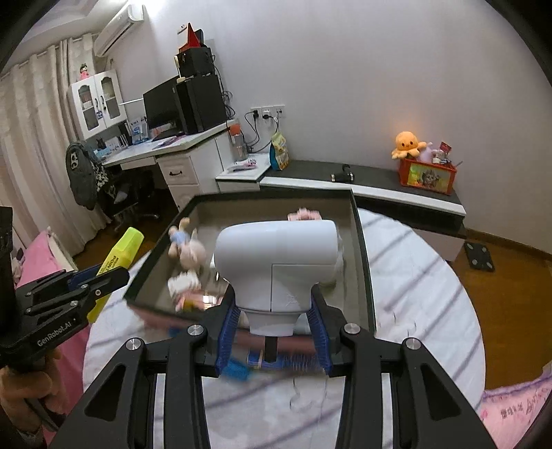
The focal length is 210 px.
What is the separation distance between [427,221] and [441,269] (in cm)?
87.5

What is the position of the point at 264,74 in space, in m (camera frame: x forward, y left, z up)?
(1.056, 0.044, 1.022)

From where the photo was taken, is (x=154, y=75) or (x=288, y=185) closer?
(x=288, y=185)

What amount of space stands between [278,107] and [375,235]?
1212 millimetres

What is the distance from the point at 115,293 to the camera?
284 millimetres

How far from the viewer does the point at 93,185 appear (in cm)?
121.0

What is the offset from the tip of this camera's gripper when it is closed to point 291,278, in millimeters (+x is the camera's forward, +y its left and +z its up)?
(-38, -8, 18)

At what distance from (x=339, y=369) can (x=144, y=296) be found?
0.269 meters

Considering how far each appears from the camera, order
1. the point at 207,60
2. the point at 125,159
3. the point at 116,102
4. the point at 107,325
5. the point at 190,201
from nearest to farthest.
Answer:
1. the point at 107,325
2. the point at 190,201
3. the point at 207,60
4. the point at 125,159
5. the point at 116,102

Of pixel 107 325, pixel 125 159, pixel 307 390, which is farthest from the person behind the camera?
pixel 125 159

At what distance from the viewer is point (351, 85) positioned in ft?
3.026

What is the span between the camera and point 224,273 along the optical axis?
0.323ft

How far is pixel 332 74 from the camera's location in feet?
3.016

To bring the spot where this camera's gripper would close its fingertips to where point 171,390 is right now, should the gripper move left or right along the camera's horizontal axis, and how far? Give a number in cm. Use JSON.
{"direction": "left", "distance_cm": 3.0}

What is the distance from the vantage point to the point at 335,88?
0.969 m

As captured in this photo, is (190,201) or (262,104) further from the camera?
(262,104)

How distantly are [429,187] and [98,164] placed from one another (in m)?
2.497

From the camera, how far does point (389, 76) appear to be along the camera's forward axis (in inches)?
30.82

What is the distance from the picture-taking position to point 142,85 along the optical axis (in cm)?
137.6

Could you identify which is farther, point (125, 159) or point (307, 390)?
point (125, 159)

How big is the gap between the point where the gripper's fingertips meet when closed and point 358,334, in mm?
66

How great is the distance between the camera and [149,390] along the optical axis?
0.052m

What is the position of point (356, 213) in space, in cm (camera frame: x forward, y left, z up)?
(26.4, -11.2, 3.0)

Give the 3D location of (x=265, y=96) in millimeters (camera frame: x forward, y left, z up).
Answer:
(1166, 43, 905)

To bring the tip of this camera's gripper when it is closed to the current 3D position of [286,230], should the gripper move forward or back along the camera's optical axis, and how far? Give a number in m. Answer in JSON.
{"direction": "back", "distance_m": 0.038}

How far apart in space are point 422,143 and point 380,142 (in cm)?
28.8
